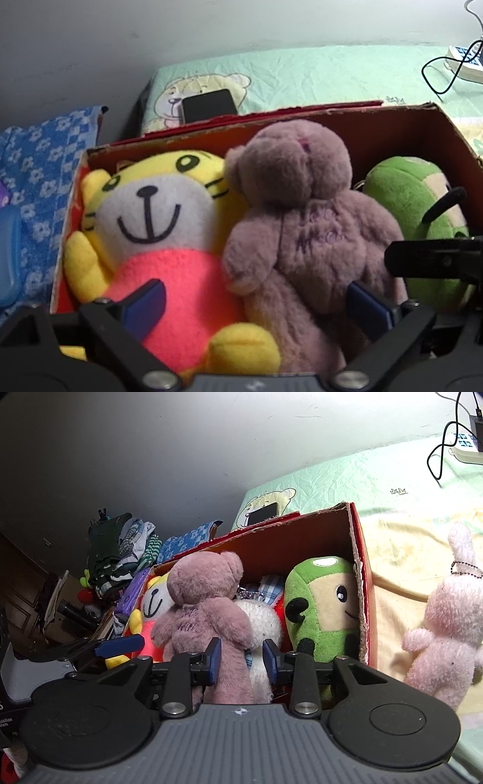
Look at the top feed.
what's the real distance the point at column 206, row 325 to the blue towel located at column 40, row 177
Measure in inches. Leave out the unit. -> 16.6
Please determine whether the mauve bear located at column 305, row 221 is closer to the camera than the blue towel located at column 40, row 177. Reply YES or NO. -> YES
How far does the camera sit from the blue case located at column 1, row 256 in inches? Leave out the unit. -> 12.5
